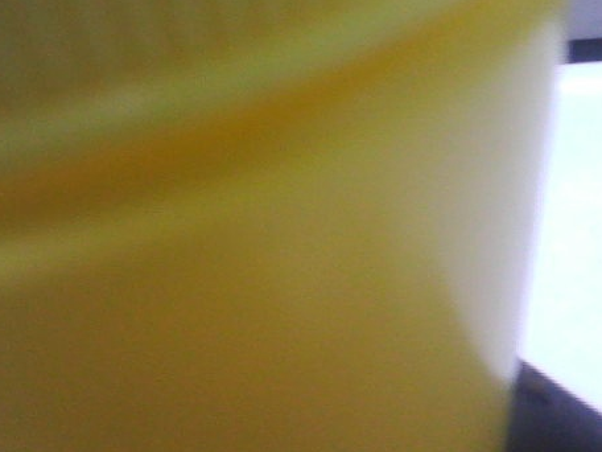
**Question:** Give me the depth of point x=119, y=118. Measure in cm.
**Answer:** It's 15.7 cm away.

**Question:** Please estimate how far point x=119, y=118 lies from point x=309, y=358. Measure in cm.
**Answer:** It's about 7.8 cm.

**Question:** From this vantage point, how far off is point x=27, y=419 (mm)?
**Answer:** The camera is 100 mm from point x=27, y=419.

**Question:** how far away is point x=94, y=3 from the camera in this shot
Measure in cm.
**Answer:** 15.2 cm or so.

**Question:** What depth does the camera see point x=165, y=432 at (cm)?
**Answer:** Approximately 10.5 cm.

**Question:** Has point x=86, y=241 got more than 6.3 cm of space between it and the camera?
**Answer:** yep

